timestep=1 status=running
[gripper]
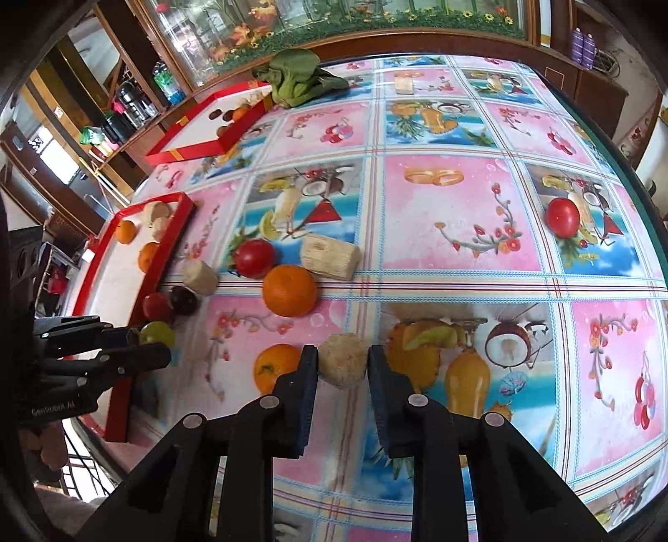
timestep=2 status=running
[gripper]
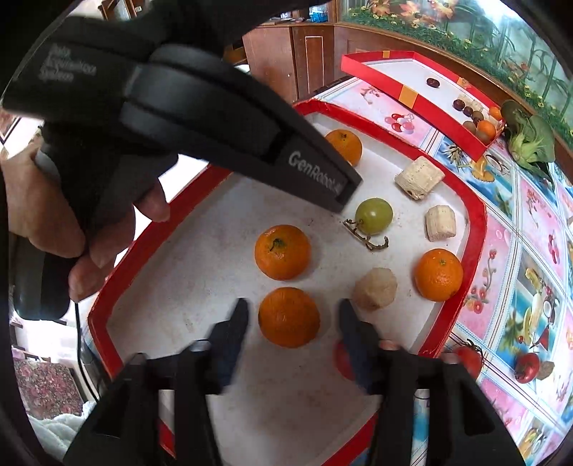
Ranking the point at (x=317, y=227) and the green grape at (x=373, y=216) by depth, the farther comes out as the point at (x=317, y=227).
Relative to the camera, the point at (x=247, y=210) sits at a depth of 18 cm.
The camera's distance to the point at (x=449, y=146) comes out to 21 cm.
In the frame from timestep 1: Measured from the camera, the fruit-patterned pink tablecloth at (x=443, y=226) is 18 cm away.
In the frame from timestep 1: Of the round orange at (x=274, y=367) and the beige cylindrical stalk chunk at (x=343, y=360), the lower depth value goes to the beige cylindrical stalk chunk.
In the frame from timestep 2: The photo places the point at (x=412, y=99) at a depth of 22 cm.
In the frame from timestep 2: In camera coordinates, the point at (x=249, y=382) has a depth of 12 cm.
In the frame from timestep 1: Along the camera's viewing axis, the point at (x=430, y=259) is 17 cm out.
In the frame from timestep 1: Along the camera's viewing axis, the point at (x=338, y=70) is 39 cm out.
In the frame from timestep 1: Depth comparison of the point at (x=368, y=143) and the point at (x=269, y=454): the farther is the point at (x=368, y=143).
